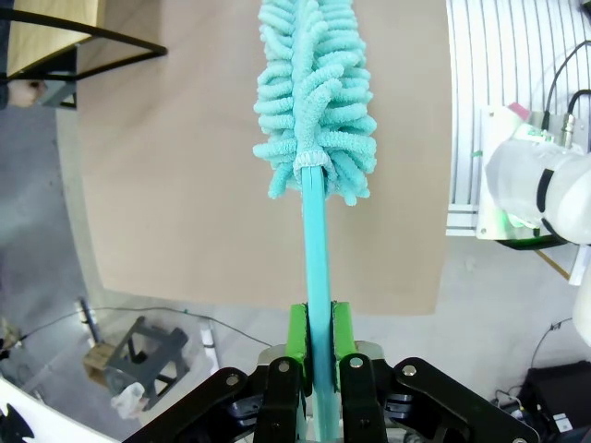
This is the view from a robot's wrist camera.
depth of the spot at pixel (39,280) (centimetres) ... 183.0
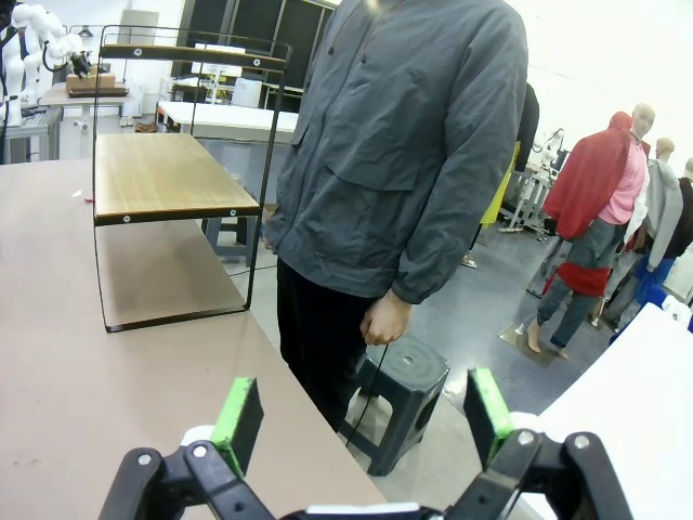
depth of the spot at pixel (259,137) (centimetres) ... 186.3
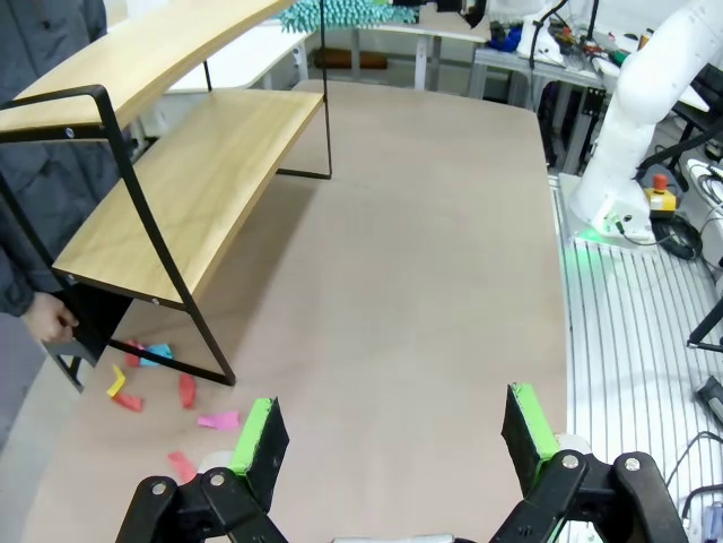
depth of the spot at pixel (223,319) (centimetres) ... 51.3
